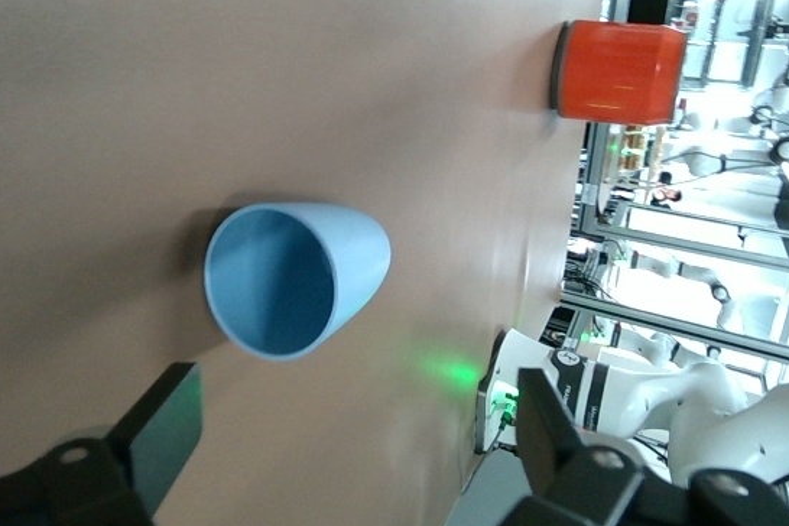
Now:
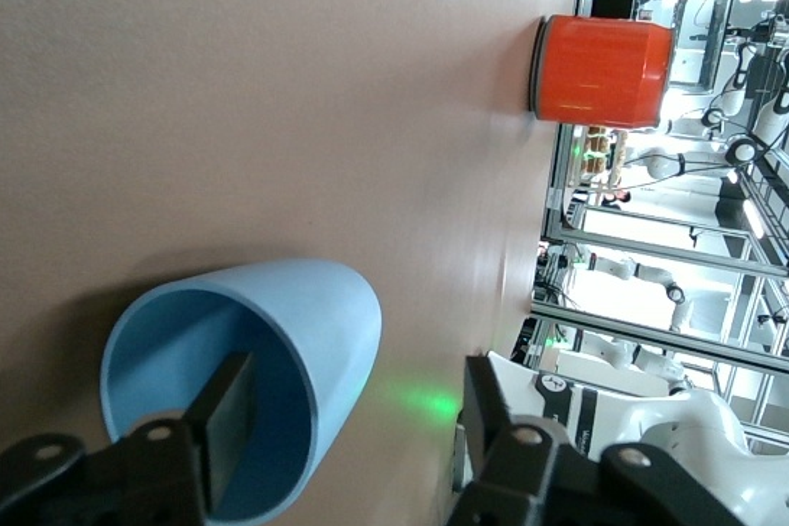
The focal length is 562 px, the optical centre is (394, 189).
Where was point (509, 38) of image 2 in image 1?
[530, 41]
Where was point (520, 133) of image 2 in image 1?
[542, 130]
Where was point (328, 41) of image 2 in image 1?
[355, 60]
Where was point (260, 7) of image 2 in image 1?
[305, 41]
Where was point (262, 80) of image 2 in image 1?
[305, 91]
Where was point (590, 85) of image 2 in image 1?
[607, 86]
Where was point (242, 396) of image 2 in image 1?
on the gripper
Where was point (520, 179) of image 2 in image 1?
[544, 173]
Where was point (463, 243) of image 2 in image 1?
[480, 227]
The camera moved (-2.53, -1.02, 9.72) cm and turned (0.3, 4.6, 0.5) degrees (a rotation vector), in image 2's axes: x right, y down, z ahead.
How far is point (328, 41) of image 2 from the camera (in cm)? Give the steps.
Same point in image 1: (355, 60)
Lens distortion: small
Without the rotation = (355, 60) rotated by (-0.3, -4.6, -0.5) degrees = (308, 63)
Shift in y = 63 - 41 = 22 px
Pixels from centre = 63 - 189 = -126 px
Depth = (focal length * move down - pixels from centre * move ahead) / shift = (562 * (-1.02) - (-126) * 9.72) / 22 = (-573.24 - (-1224.72)) / 22 = 651.48 / 22 = 29.6 cm
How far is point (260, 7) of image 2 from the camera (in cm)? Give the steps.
Same point in image 1: (305, 41)
Lens distortion: small
Without the rotation = (305, 41) rotated by (-0.3, -4.6, -0.5) degrees = (257, 43)
Shift in y = 43 - 7 = 36 px
Pixels from centre = 43 - 189 = -146 px
Depth = (focal length * move down - pixels from centre * move ahead) / shift = (562 * (-1.02) - (-146) * 9.72) / 36 = (-573.24 - (-1419.12)) / 36 = 845.88 / 36 = 23.5 cm
